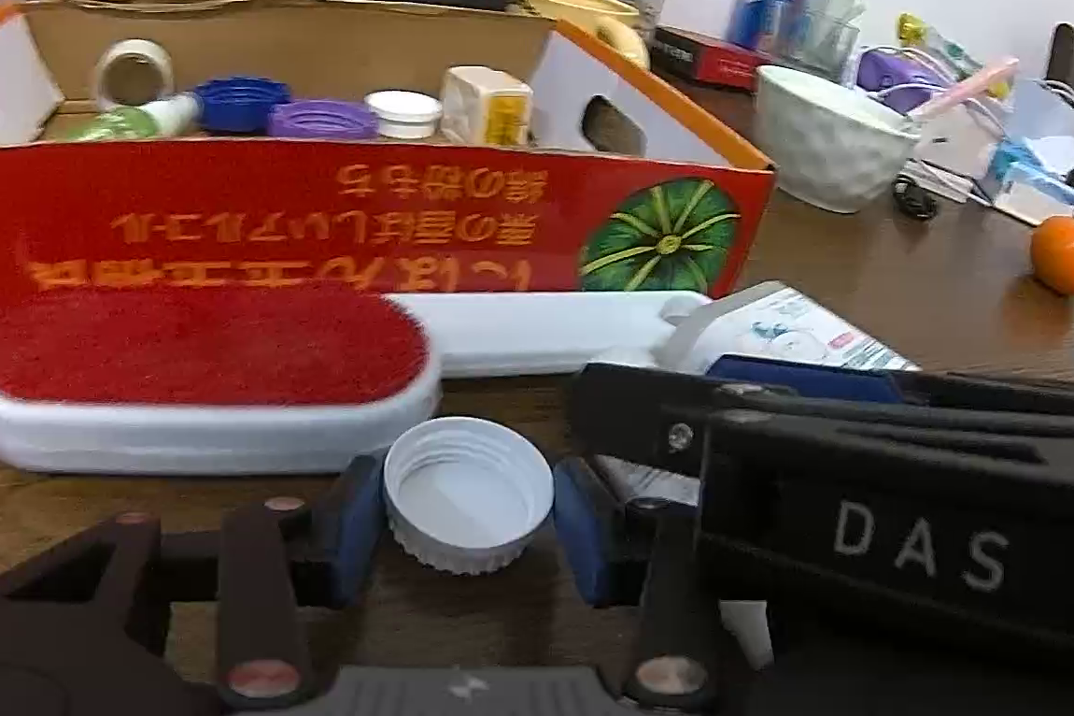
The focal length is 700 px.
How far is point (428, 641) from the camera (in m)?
0.139
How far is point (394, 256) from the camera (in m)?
0.203
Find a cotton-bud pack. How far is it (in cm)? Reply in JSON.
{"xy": [793, 335], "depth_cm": 18.8}
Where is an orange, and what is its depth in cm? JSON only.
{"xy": [1068, 257], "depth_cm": 36.7}
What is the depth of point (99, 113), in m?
0.350
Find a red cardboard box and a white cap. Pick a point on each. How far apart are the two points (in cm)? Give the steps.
Red cardboard box: pixel (251, 232), depth ≈ 18.6 cm
White cap: pixel (471, 494), depth ≈ 14.7 cm
Difference across the image ≈ 8.6 cm
Depth difference = 18.6 − 14.7 = 3.9 cm
Distance = √(difference across the image² + depth difference²) = √(8.6² + 3.9²) = 9.4 cm
